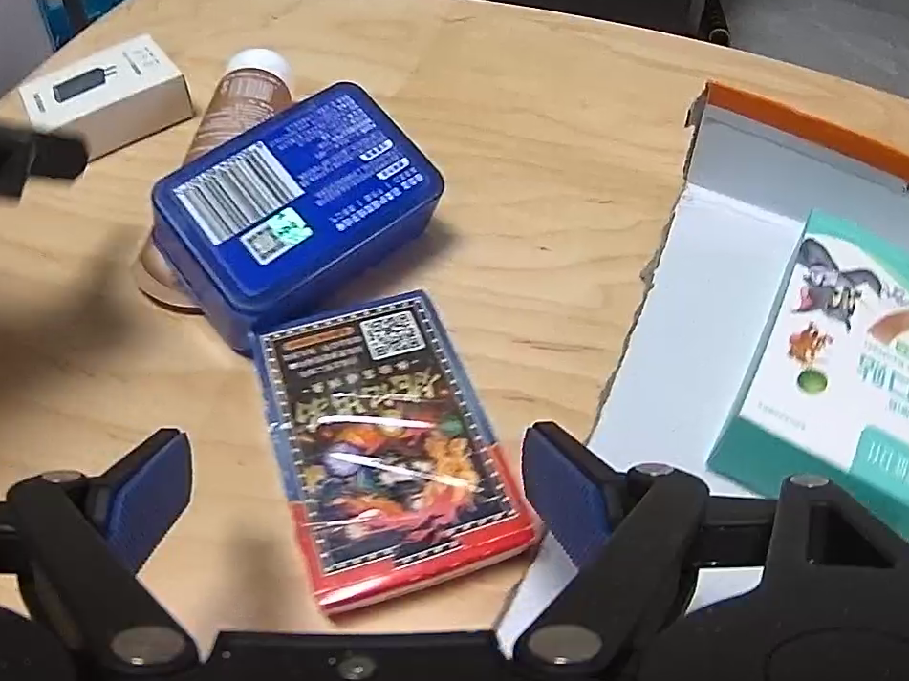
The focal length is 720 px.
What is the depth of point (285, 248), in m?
0.22
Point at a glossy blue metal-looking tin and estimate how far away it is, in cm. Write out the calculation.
Pixel: (297, 201)
Edges: (183, 287), (399, 128)
Size in the image = √((399 − 183)² + (287 − 128)²) = 268 px
Physical size ≈ 9.3 cm
Depth = focal length × physical size / size in the image = 720 × 9.3 / 268 = 25.0 cm
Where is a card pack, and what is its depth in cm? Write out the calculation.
Pixel: (395, 458)
Edges: (282, 479), (486, 417)
Size in the image = √((486 − 282)² + (479 − 417)²) = 213 px
Physical size ≈ 5.8 cm
Depth = focal length × physical size / size in the image = 720 × 5.8 / 213 = 19.6 cm
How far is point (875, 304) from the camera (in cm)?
18.3
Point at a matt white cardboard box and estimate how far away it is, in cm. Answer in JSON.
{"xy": [107, 100], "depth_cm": 31.1}
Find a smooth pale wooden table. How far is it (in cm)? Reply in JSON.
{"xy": [543, 95], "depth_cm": 33.0}
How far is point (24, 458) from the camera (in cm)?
21.4
